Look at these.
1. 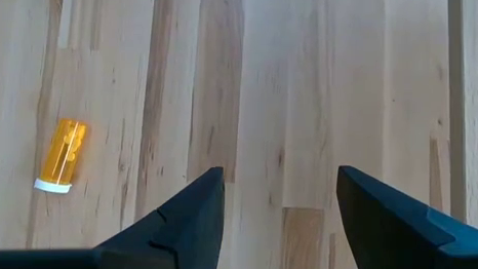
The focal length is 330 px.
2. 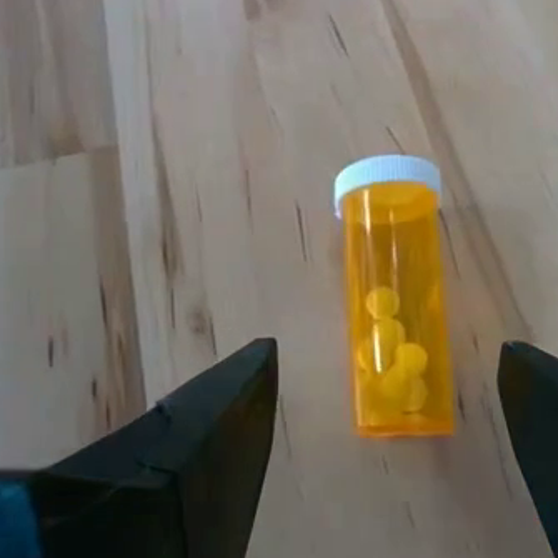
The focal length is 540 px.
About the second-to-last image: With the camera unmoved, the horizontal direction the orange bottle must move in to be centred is right.
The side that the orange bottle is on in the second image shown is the right.
